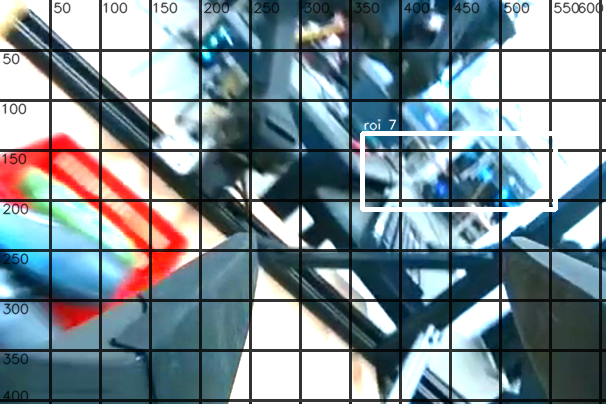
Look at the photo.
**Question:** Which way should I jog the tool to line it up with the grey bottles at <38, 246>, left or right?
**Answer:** Left.

